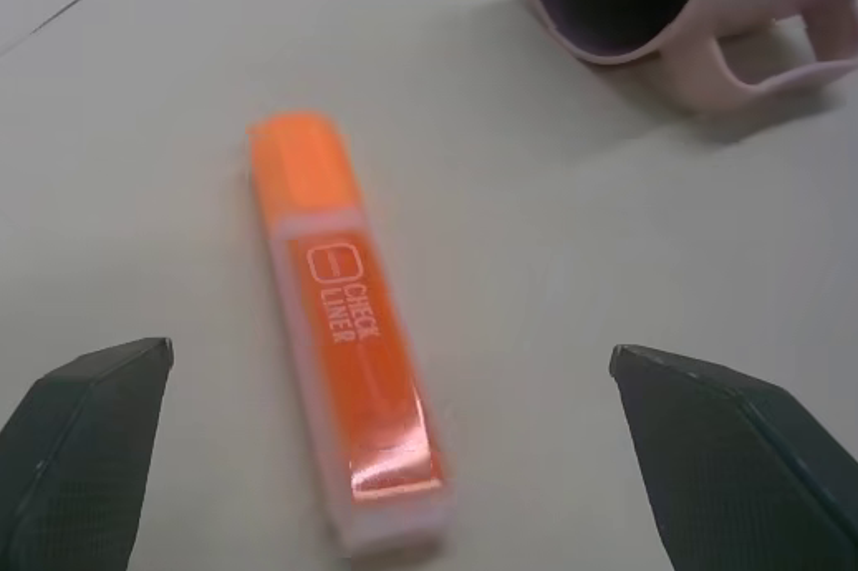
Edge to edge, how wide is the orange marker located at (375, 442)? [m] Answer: Close to 0.024 m.
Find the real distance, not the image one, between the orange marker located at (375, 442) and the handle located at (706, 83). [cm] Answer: Somewhere around 17.5 cm.
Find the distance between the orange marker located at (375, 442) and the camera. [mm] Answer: About 130 mm from the camera.
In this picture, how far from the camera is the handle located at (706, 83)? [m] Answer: Somewhere near 0.215 m.
